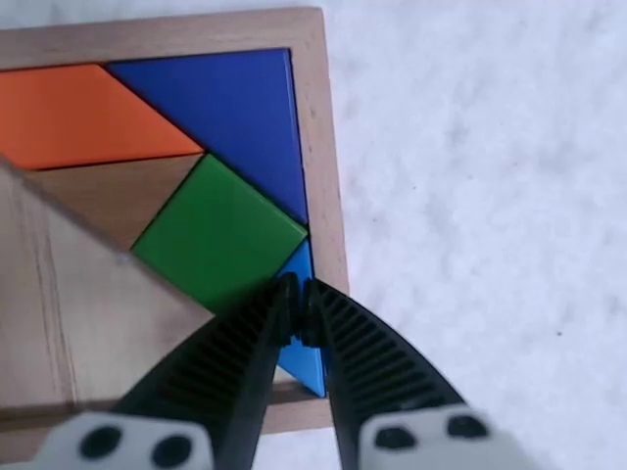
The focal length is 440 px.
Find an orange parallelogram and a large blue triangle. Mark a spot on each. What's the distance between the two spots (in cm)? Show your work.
Orange parallelogram: pixel (78, 112), depth ≈ 12.3 cm
Large blue triangle: pixel (231, 109), depth ≈ 12.5 cm
Difference across the image ≈ 4.2 cm
Depth difference = 12.5 - 12.3 = 0.2 cm
Total distance = √(difference across the image² + depth difference²) = √(4.2² + 0.2²) = 4.2 cm
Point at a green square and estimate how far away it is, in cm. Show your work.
Pixel: (221, 236)
Edge pixels: (180, 289), (258, 192)
Span in the image = √((258 - 180)² + (289 - 192)²) = 124 px
True span ≈ 3.6 cm
Depth = focal length × true span / span in the image = 440 × 3.6 / 124 = 12.8 cm
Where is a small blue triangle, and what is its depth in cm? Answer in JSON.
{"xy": [306, 365], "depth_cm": 13.7}
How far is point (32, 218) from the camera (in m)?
0.13
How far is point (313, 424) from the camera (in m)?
0.14
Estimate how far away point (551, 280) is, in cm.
14.5
